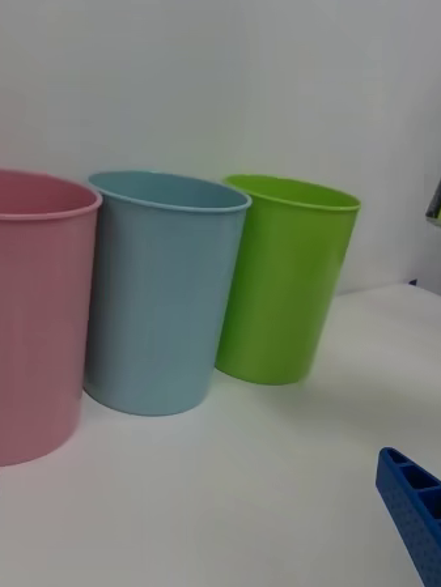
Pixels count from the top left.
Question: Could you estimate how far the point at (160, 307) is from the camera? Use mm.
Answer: 475mm from the camera.

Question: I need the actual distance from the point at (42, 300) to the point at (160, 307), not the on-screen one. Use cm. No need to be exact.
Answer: Around 12cm, point to point.

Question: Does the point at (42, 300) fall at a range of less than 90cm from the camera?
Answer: Yes.

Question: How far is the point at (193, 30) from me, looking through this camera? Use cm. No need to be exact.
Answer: Approximately 58cm.

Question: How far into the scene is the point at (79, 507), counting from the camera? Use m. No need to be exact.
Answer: 0.39m, roughly.

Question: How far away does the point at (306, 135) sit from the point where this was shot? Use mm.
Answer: It's roughly 753mm from the lens.

